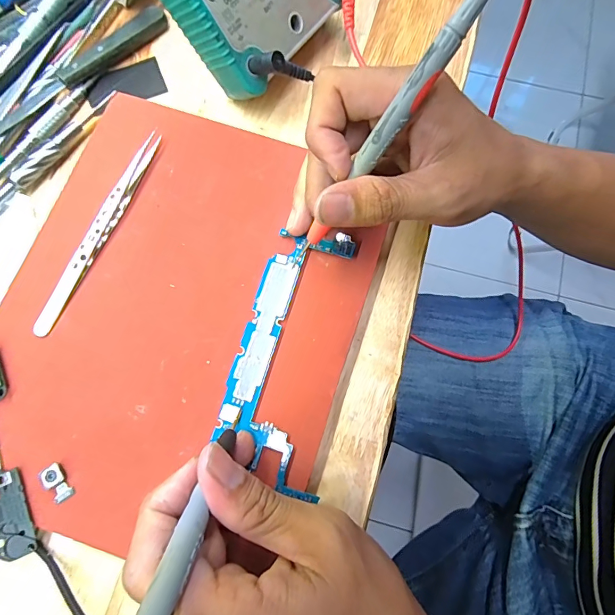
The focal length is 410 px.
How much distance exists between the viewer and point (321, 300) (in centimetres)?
23.1

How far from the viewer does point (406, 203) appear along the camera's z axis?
18.6cm

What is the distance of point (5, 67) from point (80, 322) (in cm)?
18.0

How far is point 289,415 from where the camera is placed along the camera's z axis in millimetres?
213

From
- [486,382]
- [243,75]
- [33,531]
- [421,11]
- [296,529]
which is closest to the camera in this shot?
[296,529]

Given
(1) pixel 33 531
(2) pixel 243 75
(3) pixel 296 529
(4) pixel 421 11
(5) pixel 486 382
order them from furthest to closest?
(5) pixel 486 382
(4) pixel 421 11
(2) pixel 243 75
(1) pixel 33 531
(3) pixel 296 529

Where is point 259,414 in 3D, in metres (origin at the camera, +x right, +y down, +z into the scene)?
(-0.025, 0.056, 0.213)

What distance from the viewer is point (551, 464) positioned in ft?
1.113

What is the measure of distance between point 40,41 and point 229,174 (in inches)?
6.35

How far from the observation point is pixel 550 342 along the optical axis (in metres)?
0.362

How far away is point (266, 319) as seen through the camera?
22.5 cm

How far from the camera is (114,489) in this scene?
0.204 m

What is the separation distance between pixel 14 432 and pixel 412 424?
307mm

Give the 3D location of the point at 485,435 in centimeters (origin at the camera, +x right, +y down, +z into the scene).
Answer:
(16.3, 11.7, 37.2)

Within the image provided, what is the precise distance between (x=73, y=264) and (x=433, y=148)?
0.203 m

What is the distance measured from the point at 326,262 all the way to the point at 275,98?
12.6 centimetres

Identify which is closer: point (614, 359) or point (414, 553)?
point (614, 359)

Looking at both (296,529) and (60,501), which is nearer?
(296,529)

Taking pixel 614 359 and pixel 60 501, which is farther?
pixel 614 359

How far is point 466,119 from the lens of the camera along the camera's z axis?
0.608 ft

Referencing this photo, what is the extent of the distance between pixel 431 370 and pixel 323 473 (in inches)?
7.08

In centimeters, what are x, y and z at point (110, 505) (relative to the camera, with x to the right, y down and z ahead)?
(-9.8, 9.9, 20.2)

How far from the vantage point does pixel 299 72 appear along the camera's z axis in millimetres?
242
